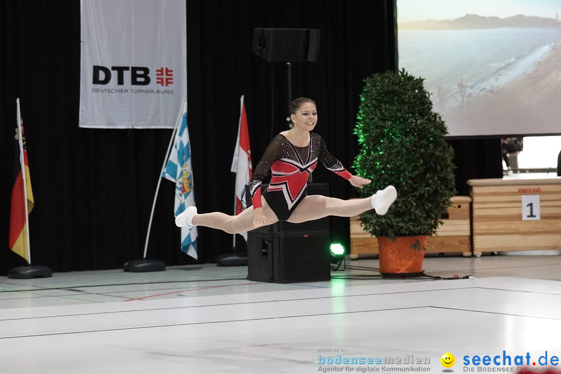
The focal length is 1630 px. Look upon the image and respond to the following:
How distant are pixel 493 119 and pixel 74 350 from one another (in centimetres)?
1136

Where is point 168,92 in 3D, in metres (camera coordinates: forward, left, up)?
(17.59, 1.21, 1.02)

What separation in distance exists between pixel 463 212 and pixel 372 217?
13.2ft

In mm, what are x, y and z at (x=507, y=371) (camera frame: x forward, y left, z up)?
(6723, -937, -759)

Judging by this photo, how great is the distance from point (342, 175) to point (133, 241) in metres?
7.83

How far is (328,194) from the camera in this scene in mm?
14508

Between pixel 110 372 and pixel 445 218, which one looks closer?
pixel 110 372

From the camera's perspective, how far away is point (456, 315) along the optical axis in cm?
1020

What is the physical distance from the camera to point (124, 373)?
7125mm

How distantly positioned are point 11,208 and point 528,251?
682cm

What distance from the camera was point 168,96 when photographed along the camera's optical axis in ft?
57.8

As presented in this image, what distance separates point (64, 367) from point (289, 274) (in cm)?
690

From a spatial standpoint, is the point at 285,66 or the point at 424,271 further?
the point at 285,66

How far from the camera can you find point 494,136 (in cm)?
1898

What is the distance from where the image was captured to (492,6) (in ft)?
62.8

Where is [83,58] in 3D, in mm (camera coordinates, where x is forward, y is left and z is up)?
(16828, 2035, 1322)

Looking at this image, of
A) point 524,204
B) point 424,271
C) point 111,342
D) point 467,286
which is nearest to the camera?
point 111,342

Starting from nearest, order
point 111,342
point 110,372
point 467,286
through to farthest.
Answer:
point 110,372
point 111,342
point 467,286

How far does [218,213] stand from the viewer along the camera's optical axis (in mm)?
10328

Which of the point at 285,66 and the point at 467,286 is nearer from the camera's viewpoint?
the point at 467,286

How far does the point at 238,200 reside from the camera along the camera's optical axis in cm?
1716

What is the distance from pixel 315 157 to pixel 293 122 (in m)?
0.27

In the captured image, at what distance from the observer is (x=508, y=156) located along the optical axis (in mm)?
20547
